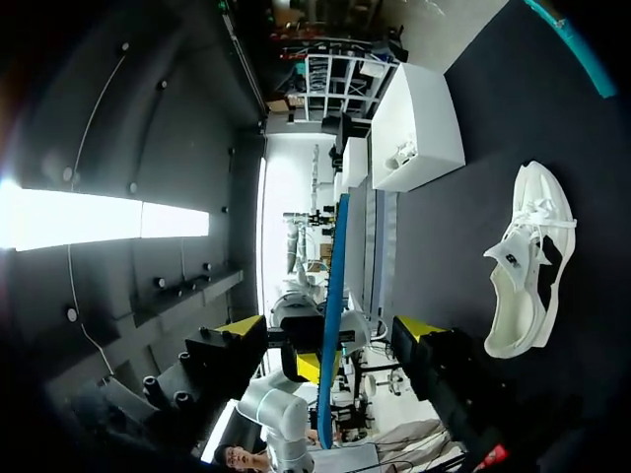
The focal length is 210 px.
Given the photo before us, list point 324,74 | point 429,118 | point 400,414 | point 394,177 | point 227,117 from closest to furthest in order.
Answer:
point 429,118 → point 394,177 → point 400,414 → point 324,74 → point 227,117

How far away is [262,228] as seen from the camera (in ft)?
15.443

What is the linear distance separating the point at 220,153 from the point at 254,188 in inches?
48.47

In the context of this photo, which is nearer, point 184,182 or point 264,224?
point 184,182

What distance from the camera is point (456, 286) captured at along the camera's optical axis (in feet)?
1.441

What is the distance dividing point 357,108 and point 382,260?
427.5cm

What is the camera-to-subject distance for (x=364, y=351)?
413.7 cm

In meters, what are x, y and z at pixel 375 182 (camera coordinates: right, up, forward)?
(0.166, 0.222, 0.736)

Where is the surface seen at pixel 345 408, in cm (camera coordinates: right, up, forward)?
(30.9, -342.1, 325.4)

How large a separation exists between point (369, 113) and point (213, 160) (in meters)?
3.476

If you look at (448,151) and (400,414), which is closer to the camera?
(448,151)

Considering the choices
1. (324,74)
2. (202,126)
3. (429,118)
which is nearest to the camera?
(429,118)

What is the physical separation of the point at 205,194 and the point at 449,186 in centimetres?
425.1

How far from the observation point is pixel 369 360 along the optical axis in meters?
3.685

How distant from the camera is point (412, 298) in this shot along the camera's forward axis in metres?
0.691

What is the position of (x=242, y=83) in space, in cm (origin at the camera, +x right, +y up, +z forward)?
(-178.1, 320.8, 296.4)

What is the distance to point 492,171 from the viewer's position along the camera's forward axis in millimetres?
309

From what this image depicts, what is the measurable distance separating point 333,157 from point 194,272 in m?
3.586

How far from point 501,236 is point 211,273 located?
15.204 ft

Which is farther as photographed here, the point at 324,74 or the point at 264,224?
the point at 264,224

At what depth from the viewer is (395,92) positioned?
19.99 inches

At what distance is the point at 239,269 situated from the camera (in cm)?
470.5

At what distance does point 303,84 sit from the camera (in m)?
2.900
